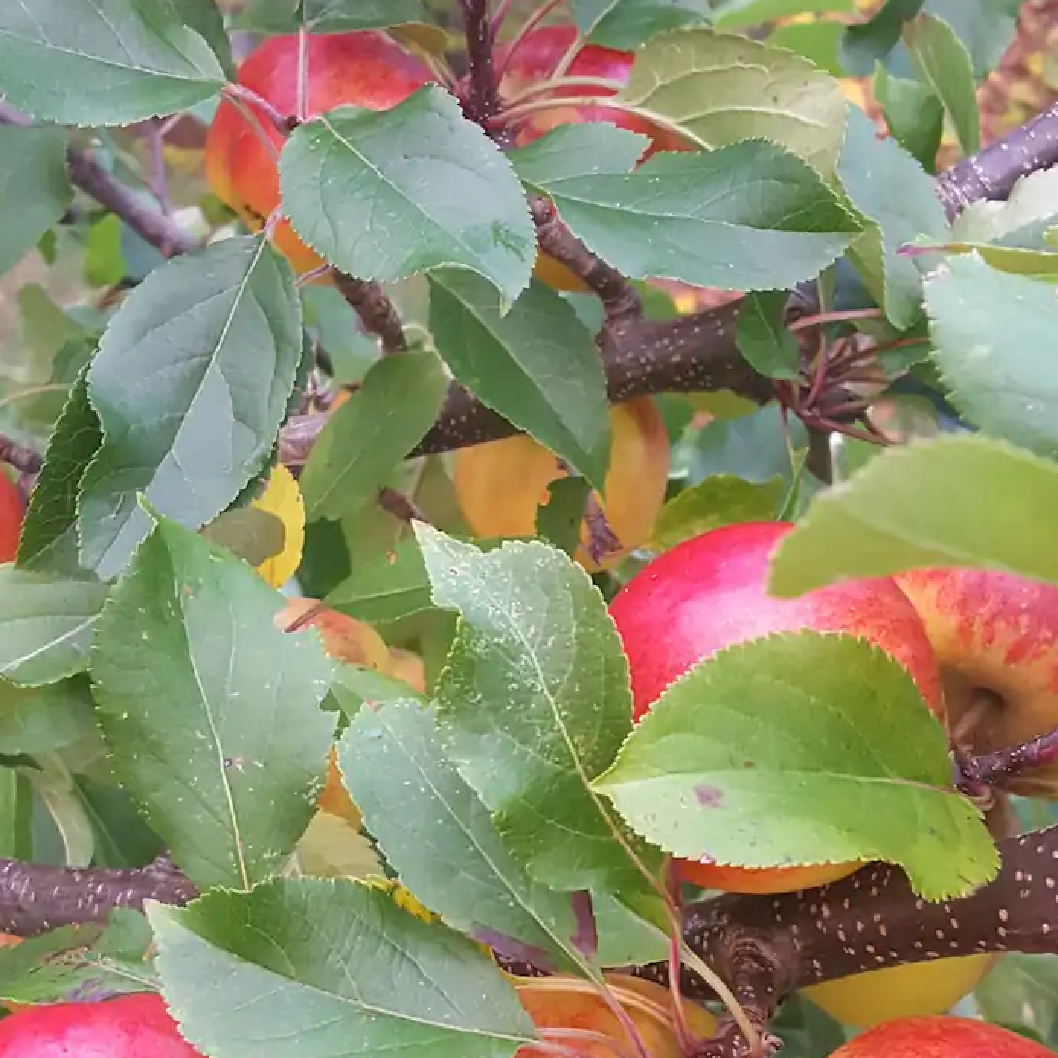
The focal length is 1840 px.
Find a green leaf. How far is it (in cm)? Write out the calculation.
Position in the image: (802, 766)
Edge pixels: (631, 732), (981, 816)
Apparent size = √((981 − 631)² + (816 − 732)²) = 360 px
Actual size ≈ 5.4 cm
Distance = focal length × actual size ÷ apparent size = 1840 × 5.4 ÷ 360 = 27.6 cm
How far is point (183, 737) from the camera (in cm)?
33.4
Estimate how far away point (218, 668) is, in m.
0.333
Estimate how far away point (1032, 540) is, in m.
0.200
